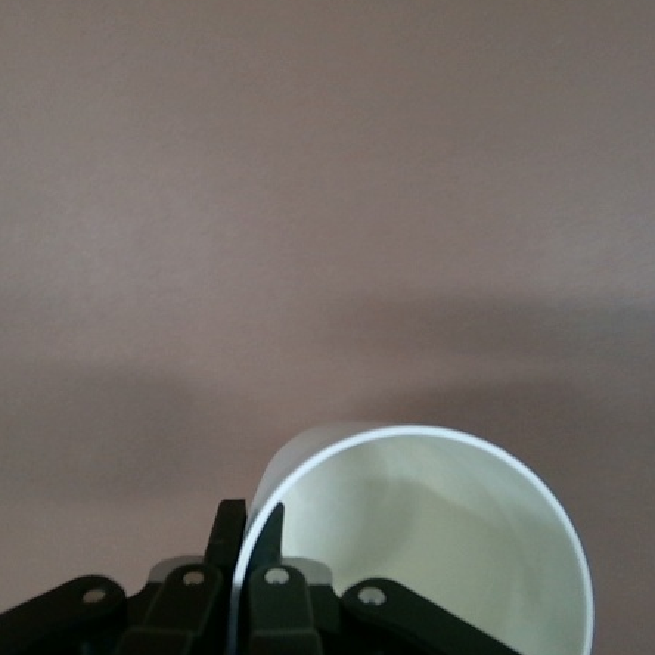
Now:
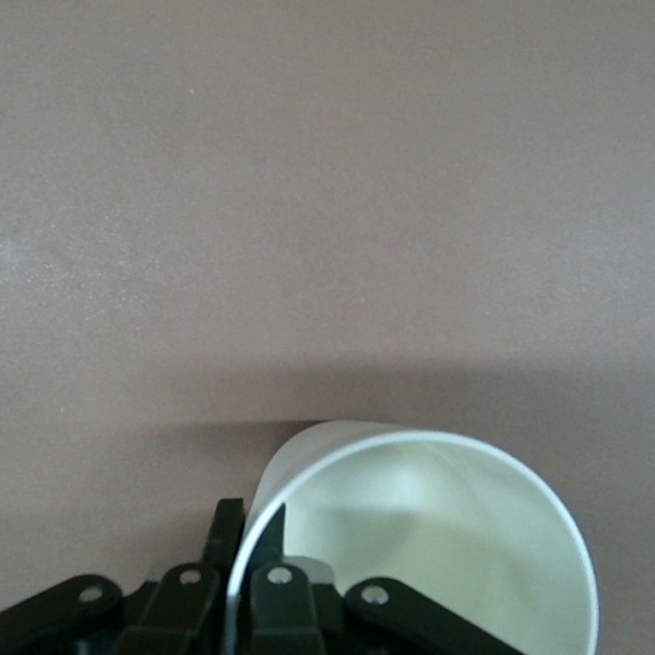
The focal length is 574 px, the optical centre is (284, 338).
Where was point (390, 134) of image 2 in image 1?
[313, 389]
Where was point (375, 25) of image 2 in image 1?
[306, 319]
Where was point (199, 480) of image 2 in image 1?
hidden
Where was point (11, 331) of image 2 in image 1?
[81, 501]
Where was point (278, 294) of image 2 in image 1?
[240, 486]
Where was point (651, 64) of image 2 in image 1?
[496, 343]
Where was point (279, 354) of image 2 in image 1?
hidden
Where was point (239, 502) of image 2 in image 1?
on the gripper
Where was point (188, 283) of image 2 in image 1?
[185, 478]
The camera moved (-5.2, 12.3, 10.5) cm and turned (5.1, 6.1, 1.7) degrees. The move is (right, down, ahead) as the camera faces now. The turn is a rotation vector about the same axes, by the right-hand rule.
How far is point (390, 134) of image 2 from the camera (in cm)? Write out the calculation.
Same point in image 1: (313, 389)
Lens distortion: small
Without the rotation = (313, 389) rotated by (-5.1, -6.1, -1.7) degrees = (254, 441)
Parallax in y = 441 - 134 = 307 px
Pixels from centre = 441 - 338 = 103 px
Depth = (focal length * move down - pixels from centre * move ahead) / parallax = (574 * 12.3 - 103 * 10.5) / 307 = (7060.2 - 1081.5) / 307 = 5978.7 / 307 = 19.5 cm
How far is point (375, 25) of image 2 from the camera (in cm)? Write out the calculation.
Same point in image 1: (306, 319)
Lens distortion: small
Without the rotation = (306, 319) rotated by (-5.1, -6.1, -1.7) degrees = (245, 370)
Parallax in y = 370 - 25 = 345 px
Pixels from centre = 370 - 338 = 32 px
Depth = (focal length * move down - pixels from centre * move ahead) / parallax = (574 * 12.3 - 32 * 10.5) / 345 = (7060.2 - 336) / 345 = 6724.2 / 345 = 19.5 cm
